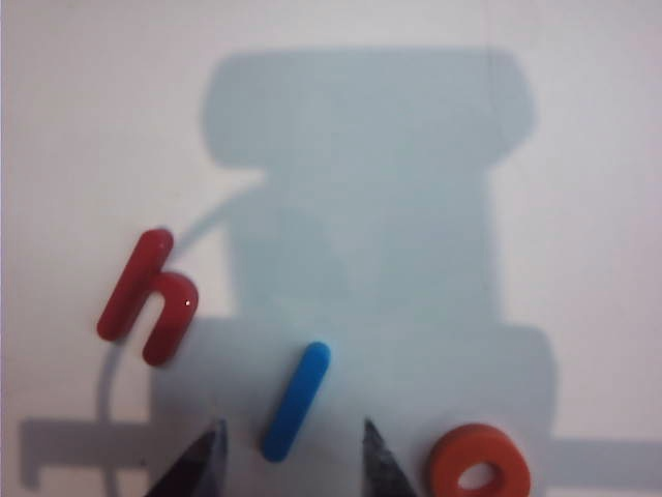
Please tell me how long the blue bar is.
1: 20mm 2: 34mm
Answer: 2: 34mm
